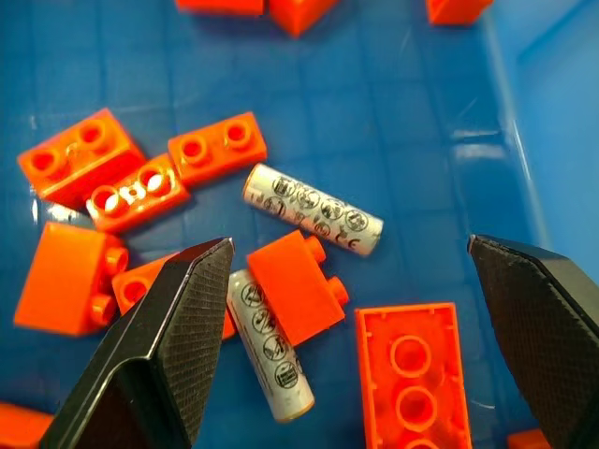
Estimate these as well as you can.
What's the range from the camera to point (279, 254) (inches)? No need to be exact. Close to 5 inches.
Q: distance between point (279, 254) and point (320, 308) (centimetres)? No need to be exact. It's about 2 centimetres.
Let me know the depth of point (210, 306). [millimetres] The camera is 82 millimetres from point (210, 306).
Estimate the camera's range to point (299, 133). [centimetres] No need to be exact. 14 centimetres, roughly.
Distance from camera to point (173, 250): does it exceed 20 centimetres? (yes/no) no
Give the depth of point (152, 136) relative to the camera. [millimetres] Around 136 millimetres.
